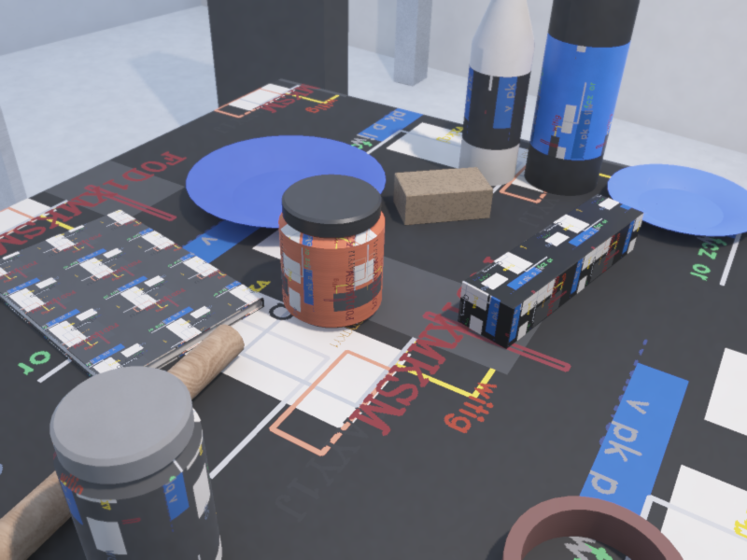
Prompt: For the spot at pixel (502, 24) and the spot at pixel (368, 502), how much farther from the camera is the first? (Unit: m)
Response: 0.238 m

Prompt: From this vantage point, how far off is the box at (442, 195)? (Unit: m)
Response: 0.654 m

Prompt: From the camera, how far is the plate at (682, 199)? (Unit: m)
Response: 0.713 m

